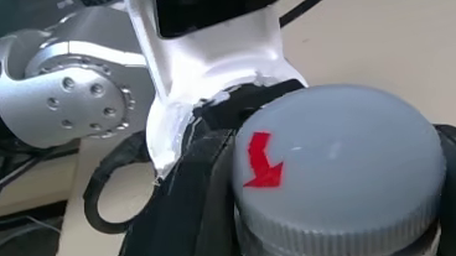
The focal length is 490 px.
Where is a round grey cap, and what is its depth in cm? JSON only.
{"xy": [340, 165], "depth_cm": 11.1}
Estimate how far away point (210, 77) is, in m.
0.177
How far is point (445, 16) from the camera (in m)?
0.551
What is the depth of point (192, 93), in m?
0.176
